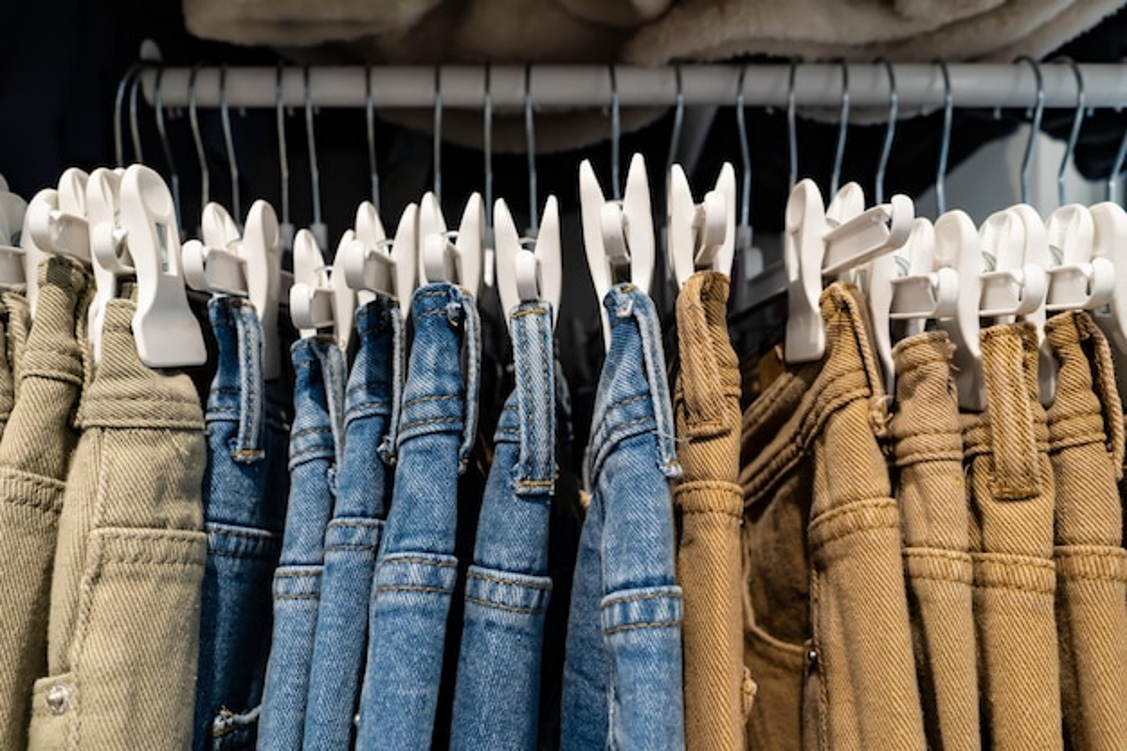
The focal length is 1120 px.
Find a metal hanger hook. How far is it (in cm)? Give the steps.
Location: (530, 150)
Edge pixels: (526, 63), (533, 235)
Apparent size = √((533 - 526)² + (235 - 63)²) = 172 px
Physical size ≈ 6.7 cm
Distance = focal length × physical size / apparent size = 1120 × 6.7 / 172 = 43.6 cm
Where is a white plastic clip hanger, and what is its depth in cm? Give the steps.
Location: (157, 274)
Edge pixels: (139, 164), (175, 366)
Apparent size = √((175 - 139)² + (366 - 164)²) = 205 px
Physical size ≈ 6.8 cm
Distance = focal length × physical size / apparent size = 1120 × 6.8 / 205 = 37.2 cm
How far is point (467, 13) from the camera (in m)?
0.463
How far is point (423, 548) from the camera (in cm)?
34.6
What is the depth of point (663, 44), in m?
0.445
